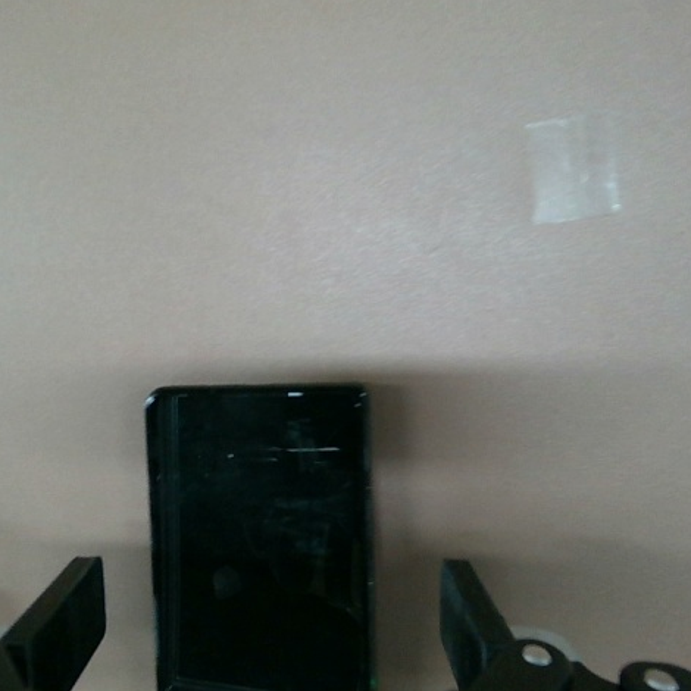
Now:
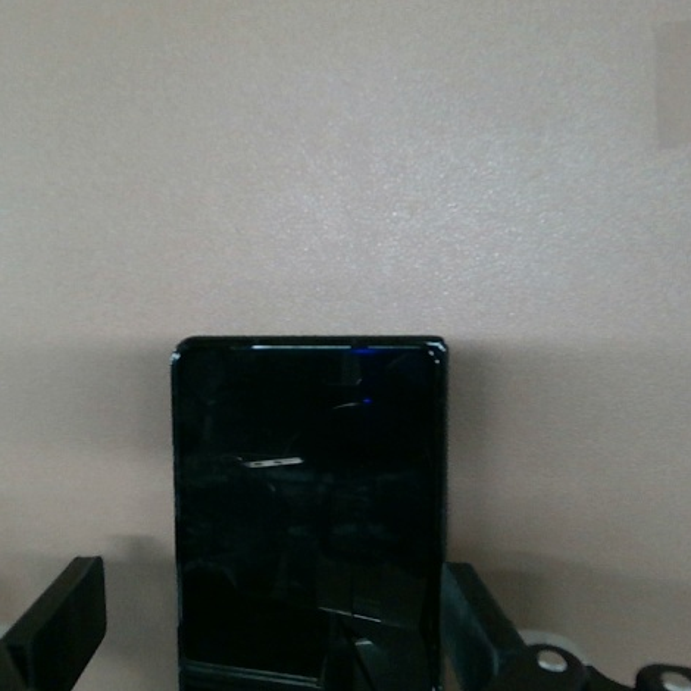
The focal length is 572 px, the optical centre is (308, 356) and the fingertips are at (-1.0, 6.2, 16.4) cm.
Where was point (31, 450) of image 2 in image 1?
[34, 483]
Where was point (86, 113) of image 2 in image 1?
[69, 205]
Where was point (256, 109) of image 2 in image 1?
[208, 198]
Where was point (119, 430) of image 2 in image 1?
[107, 463]
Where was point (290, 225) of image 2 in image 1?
[238, 293]
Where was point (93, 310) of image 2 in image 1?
[80, 366]
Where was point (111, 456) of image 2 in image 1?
[99, 486]
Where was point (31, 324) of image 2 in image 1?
[30, 378]
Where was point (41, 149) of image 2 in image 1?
[34, 234]
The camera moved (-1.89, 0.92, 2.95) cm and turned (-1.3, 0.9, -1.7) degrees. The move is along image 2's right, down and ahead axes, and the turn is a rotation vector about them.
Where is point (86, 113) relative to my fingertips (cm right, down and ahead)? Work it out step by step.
In image 1: (69, 205)
Lens distortion: small
Without the rotation = (69, 205) rotated by (1.3, -0.9, 1.7) degrees = (62, 183)
Parallax in y = 183 - 113 = 70 px
Pixels from centre = 183 - 356 = -173 px
Depth = (focal length * move down - pixels from centre * move ahead) / parallax = (572 * 0.92 - (-173) * 2.95) / 70 = (526.24 - (-510.35)) / 70 = 1036.59 / 70 = 14.8 cm
Right of the camera = (x - centre x) * depth / focal length = (86 - 308) * 14.8 / 572 = -5.7 cm
Down from the camera = (y - centre y) * depth / focal length = (113 - 356) * 14.8 / 572 = -6.3 cm
From the fingertips = (right, down, depth) - fingertips = (-5.7, -6.3, 14.8) - (-1.0, 6.2, 16.4) = (-4.7, -12.5, -1.6) cm
Between the fingers? no
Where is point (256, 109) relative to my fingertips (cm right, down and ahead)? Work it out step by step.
In image 1: (208, 198)
Lens distortion: small
Without the rotation = (208, 198) rotated by (1.3, -0.9, 1.7) degrees = (203, 180)
Parallax in y = 180 - 109 = 71 px
Pixels from centre = 180 - 356 = -176 px
Depth = (focal length * move down - pixels from centre * move ahead) / parallax = (572 * 0.92 - (-176) * 2.95) / 71 = (526.24 - (-519.2)) / 71 = 1045.44 / 71 = 14.7 cm
Right of the camera = (x - centre x) * depth / focal length = (256 - 308) * 14.7 / 572 = -1.3 cm
Down from the camera = (y - centre y) * depth / focal length = (109 - 356) * 14.7 / 572 = -6.3 cm
From the fingertips = (right, down, depth) - fingertips = (-1.3, -6.3, 14.7) - (-1.0, 6.2, 16.4) = (-0.3, -12.5, -1.7) cm
Between the fingers? no
